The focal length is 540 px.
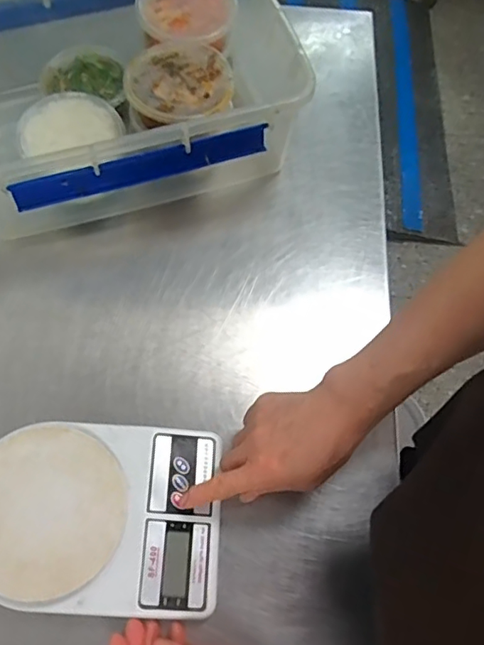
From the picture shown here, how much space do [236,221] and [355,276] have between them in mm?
146

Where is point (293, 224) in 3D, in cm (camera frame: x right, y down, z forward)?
(5.8, -11.1, 62.4)

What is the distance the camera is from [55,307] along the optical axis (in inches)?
22.24

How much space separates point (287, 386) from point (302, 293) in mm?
108

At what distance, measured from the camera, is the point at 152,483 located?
45.0 centimetres

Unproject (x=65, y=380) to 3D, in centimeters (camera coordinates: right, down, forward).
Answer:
(-16.8, 5.6, 50.1)

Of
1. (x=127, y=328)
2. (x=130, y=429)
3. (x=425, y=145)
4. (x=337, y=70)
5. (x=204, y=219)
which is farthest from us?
(x=425, y=145)

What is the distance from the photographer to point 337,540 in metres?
0.464

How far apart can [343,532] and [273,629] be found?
3.91 inches

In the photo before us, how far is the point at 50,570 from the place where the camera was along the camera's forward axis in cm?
40.1

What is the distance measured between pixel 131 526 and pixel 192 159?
1.148 ft

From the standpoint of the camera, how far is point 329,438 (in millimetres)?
406

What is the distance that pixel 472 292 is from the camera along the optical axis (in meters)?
0.394

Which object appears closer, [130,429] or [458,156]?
[130,429]

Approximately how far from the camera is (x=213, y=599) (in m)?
0.422

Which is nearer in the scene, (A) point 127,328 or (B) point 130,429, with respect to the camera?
(B) point 130,429

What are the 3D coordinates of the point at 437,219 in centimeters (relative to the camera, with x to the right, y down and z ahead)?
(55.3, -28.9, 158.1)

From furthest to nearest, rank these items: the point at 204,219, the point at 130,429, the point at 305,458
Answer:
1. the point at 204,219
2. the point at 130,429
3. the point at 305,458

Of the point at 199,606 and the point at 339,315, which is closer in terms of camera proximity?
the point at 199,606

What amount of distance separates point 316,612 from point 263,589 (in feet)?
0.155

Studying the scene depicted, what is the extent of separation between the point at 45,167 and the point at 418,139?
1431mm

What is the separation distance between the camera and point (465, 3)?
180.1 centimetres

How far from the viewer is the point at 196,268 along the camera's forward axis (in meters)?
0.590
